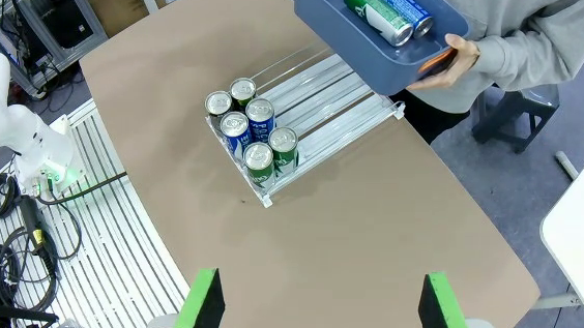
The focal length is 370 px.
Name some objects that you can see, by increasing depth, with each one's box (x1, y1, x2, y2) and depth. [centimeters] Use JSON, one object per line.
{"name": "green soda can", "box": [244, 143, 275, 190], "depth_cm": 64.2}
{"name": "green soda can", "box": [268, 127, 298, 175], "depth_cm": 65.3}
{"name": "blue soda can", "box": [221, 112, 253, 161], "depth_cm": 65.8}
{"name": "blue soda can", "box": [245, 98, 274, 143], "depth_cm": 66.9}
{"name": "green soda can", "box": [205, 91, 233, 132], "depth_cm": 69.2}
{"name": "green soda can", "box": [230, 78, 257, 112], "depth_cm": 70.4}
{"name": "dark gray stool", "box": [472, 85, 560, 153], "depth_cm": 145.5}

